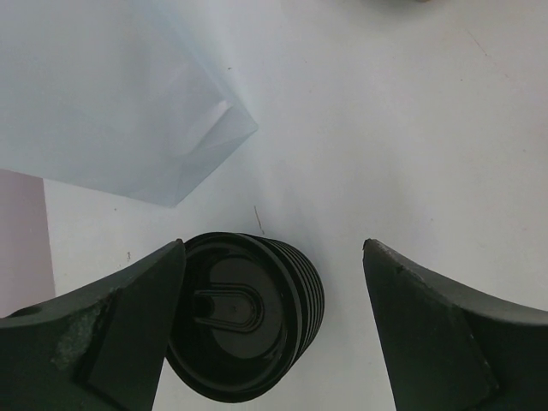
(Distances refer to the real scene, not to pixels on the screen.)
[request] Judging from the image, how far is pixel x=127, y=392 from pixel x=443, y=52? A rough figure will do.
[reply] 27cm
[request] Camera distance of the black lids @ x=243, y=326? A rough figure will do.
[reply] 19cm
[request] What's the depth of pixel x=269, y=64 in this frame? A rough figure will do.
[reply] 29cm
